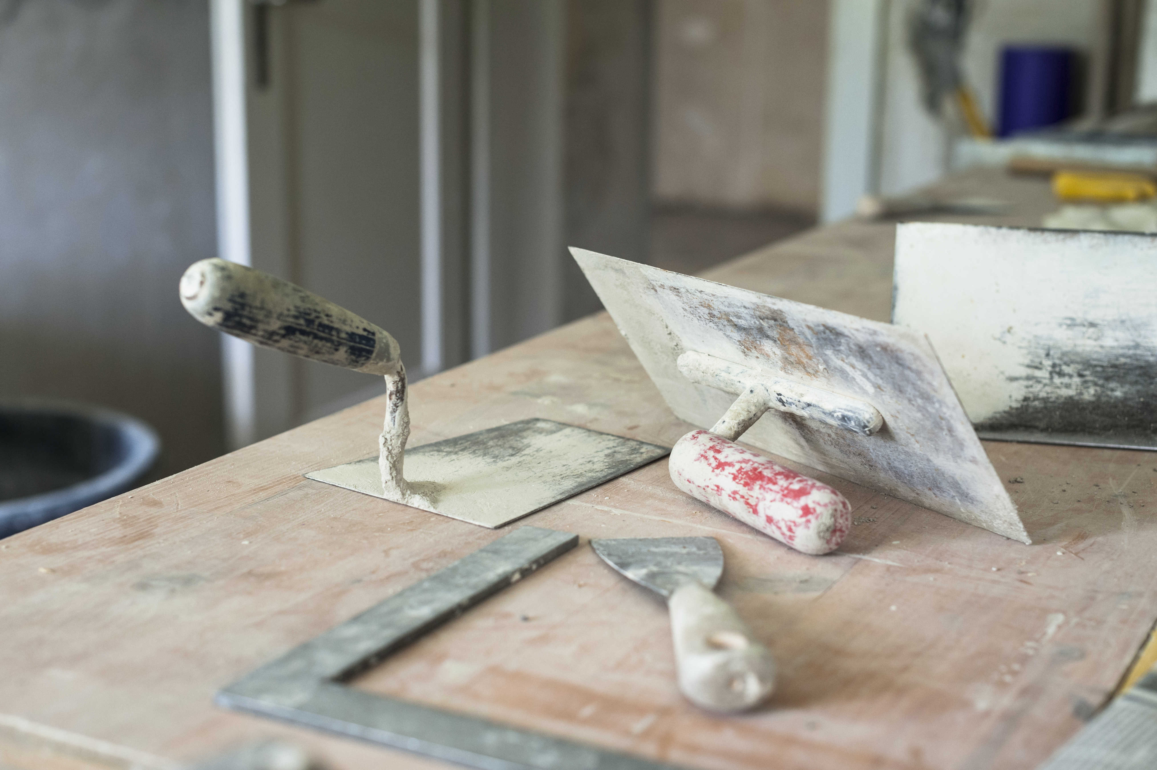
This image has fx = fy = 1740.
depth from camera for the wooden trowel handle at (285, 317)
(Unit: centimeters) Answer in JSON.
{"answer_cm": 92.5}
How far does the wooden trowel handle at (285, 317) sit from point (772, 584)? (Unit: centimeters) Answer in JSON.
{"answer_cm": 30.3}
Range to point (401, 544)? (Unit: centimeters) Answer in JSON.
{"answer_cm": 99.4}
Is the gap between the camera and point (772, 584) smaller than 60 cm? Answer in JSON.
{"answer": false}
